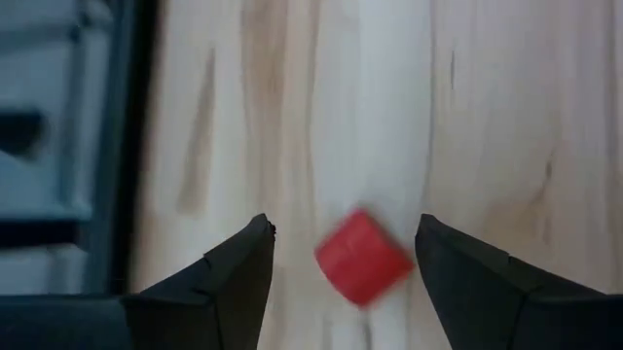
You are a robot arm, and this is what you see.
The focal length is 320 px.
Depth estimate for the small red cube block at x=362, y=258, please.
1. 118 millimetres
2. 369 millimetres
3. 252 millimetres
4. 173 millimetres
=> 1.
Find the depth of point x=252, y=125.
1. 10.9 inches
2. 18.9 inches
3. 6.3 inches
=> 3.
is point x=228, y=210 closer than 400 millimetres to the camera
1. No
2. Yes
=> 2.
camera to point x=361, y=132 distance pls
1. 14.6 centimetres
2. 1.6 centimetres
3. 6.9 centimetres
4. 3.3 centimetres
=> 1.
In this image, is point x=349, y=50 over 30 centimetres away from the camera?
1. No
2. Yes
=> 1.
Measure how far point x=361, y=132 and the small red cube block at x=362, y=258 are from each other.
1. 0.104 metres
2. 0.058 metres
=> 2.
